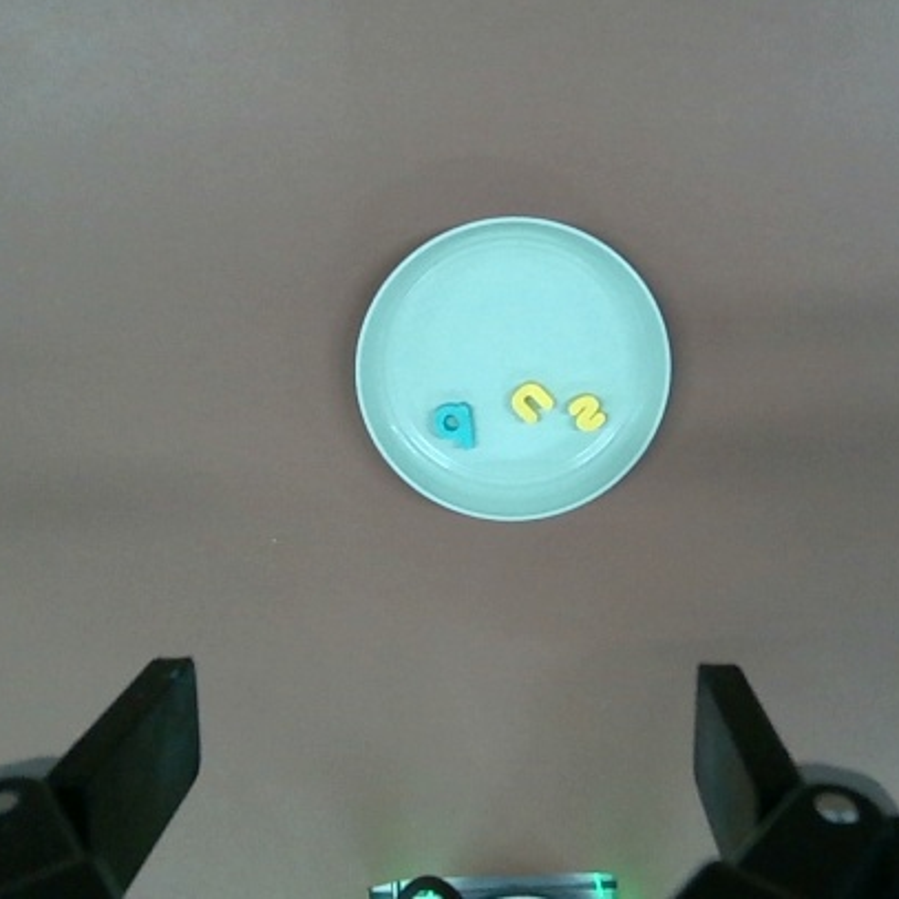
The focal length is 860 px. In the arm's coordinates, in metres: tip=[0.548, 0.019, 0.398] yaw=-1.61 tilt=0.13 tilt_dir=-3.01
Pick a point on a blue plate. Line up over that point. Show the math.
Blue plate: at (509, 303)
Where the gripper would land: (473, 315)
Error right in the image ≈ 0.023 m
Error up in the image ≈ 0.007 m
Image right, in the arm's axes = (cos(yaw), sin(yaw)) = (cos(-1.61), sin(-1.61)) = (-0.039, -0.999)
Image up, in the arm's axes = (-sin(yaw), cos(yaw)) = (0.999, -0.039)
Move = error right · image right + error up · image up = 0.023 · (-0.039, -0.999) + 0.007 · (0.999, -0.039) = (0.006, -0.023) m
New position = tip + move = (0.548, 0.019) + (0.006, -0.023) = (0.554, -0.004) m
Length of the move = √(0.006² + (-0.023)²) = 0.024 m
Lined up before moving (within 0.02 m)? 0.024 ≥ 0.02, so no
